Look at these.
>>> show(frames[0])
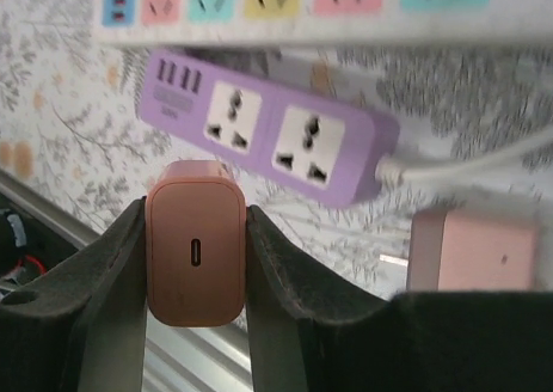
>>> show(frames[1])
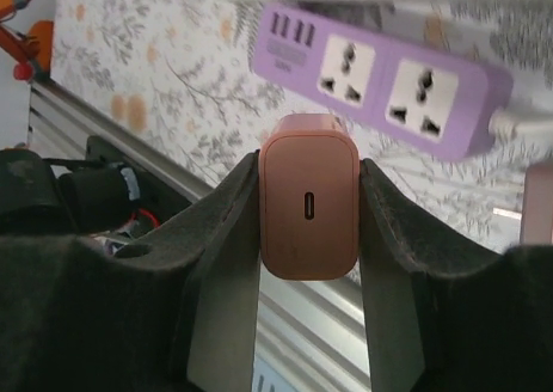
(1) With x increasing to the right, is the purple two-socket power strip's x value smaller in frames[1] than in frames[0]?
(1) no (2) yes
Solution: 1
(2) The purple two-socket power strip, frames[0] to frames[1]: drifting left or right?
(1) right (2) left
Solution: 1
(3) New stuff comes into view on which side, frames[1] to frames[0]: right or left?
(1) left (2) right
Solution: 2
